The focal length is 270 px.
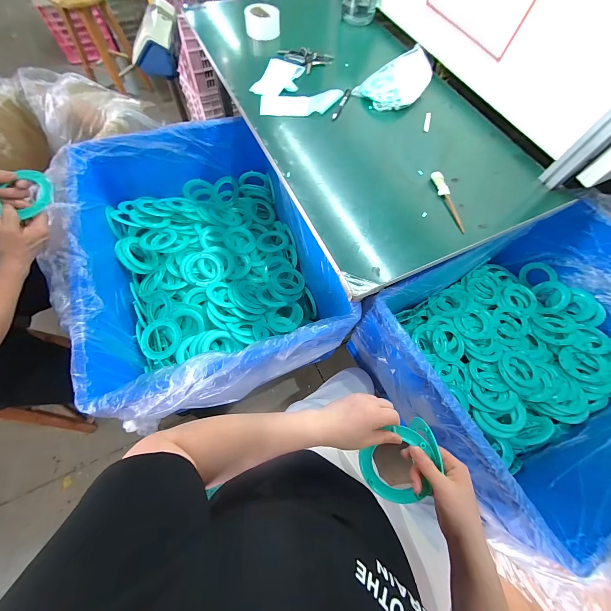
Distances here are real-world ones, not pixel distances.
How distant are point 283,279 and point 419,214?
0.576 metres

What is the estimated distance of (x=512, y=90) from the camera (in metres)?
0.659

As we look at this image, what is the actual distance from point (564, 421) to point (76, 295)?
1226mm

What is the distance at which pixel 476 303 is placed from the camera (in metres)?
0.850

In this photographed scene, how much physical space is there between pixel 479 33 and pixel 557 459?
1.069 meters

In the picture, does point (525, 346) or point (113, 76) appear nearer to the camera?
point (525, 346)

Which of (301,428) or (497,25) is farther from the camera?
(497,25)

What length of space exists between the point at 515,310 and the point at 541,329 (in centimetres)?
9.2

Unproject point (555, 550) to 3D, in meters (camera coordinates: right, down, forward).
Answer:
(0.390, 0.383, 0.414)

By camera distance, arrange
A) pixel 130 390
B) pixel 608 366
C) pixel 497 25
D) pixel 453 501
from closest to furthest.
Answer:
pixel 453 501 → pixel 130 390 → pixel 497 25 → pixel 608 366

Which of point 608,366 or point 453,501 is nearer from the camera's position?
point 453,501

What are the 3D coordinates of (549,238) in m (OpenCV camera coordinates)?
(0.749, -0.206, 0.816)

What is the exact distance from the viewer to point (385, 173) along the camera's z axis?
3.400ft

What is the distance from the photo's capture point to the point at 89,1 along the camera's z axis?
4.713ft

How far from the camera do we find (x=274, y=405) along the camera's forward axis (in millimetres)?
1127

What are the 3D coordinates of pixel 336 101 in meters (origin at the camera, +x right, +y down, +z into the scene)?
(0.081, -0.542, 0.705)

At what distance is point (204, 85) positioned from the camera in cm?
138.4

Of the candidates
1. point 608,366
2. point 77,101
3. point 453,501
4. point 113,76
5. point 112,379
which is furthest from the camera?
point 113,76

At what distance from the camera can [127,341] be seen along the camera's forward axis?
652mm

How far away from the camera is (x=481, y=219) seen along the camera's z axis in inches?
31.18

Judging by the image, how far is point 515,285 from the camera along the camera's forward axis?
0.911 meters

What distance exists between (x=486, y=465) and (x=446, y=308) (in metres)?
0.476

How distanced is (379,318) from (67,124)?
1125mm
